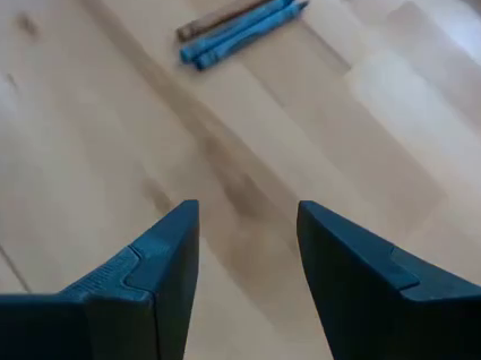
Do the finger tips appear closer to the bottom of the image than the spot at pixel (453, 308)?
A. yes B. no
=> B. no
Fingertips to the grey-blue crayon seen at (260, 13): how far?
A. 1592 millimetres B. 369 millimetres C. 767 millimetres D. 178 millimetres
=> D. 178 millimetres
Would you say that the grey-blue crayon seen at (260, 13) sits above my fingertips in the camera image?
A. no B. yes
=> B. yes
